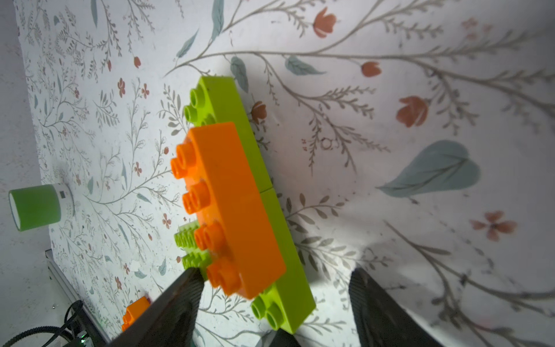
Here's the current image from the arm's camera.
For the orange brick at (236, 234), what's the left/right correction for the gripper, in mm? 17mm to the left
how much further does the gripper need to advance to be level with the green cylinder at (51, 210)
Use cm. about 18.2cm
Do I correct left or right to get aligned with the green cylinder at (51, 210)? left
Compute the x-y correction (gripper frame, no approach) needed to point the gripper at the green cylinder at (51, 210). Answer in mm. 357mm to the left, then 103mm down
